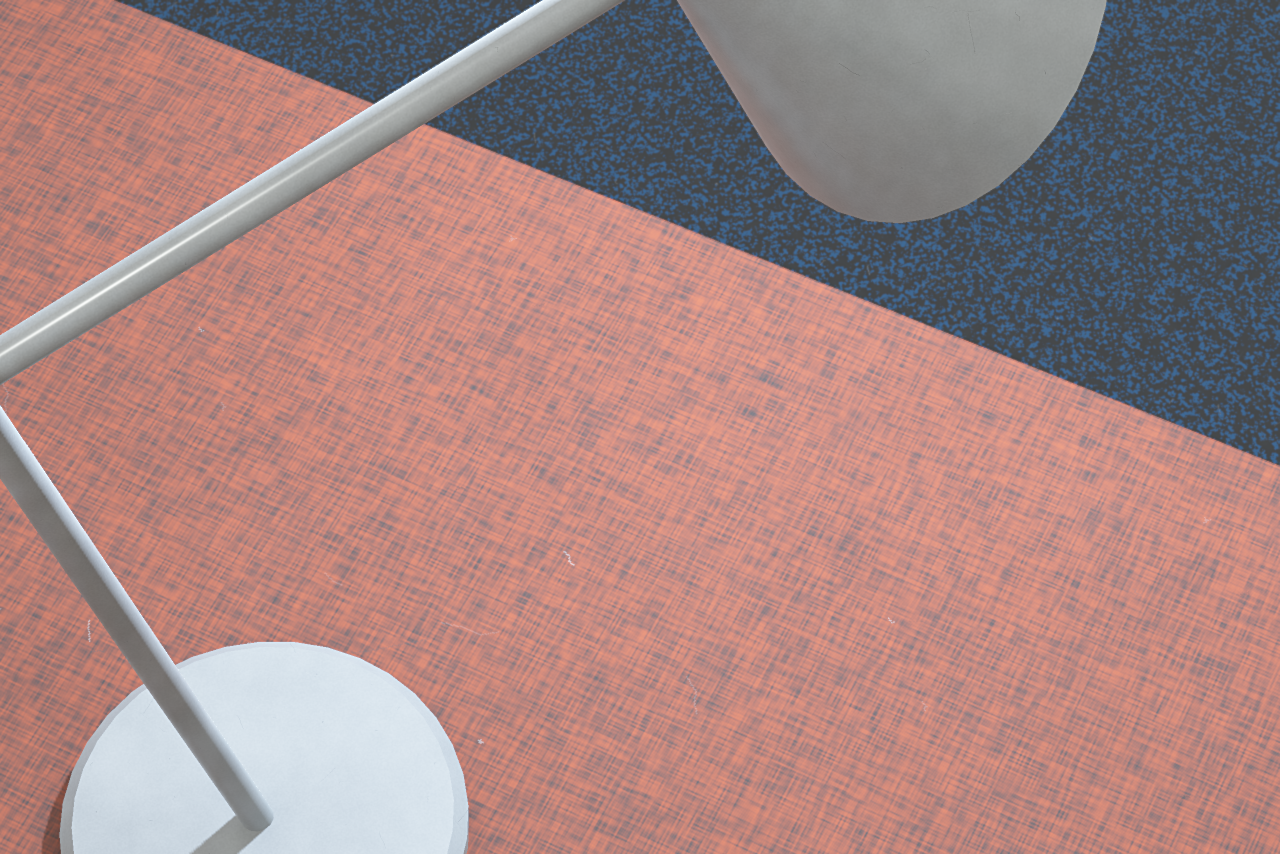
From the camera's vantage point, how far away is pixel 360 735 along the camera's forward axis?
1286 mm

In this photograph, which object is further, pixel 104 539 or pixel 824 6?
pixel 104 539

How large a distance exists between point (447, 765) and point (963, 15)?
0.42 meters

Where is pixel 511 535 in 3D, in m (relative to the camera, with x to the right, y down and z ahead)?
(-0.049, 0.041, 1.352)

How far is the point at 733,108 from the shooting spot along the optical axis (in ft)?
7.87

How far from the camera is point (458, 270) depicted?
1.42m

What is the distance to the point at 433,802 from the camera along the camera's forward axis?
127.1 cm

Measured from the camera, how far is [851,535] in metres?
1.35

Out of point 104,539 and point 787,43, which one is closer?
point 787,43

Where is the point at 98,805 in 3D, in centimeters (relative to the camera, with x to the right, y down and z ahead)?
(-19.4, 13.6, 127.1)

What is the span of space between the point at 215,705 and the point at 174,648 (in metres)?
0.04

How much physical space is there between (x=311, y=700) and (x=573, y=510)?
133 millimetres

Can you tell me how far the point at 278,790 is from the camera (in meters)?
1.27

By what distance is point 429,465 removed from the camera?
1369 mm

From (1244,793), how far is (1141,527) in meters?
0.12

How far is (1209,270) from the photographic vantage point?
2.33 meters

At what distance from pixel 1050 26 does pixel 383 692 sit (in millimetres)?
432

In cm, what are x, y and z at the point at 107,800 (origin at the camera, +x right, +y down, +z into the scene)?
(-19.1, 13.4, 127.2)

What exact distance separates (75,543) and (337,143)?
0.17m

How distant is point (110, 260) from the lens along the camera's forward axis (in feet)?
4.66

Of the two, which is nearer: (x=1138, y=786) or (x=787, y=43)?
(x=787, y=43)
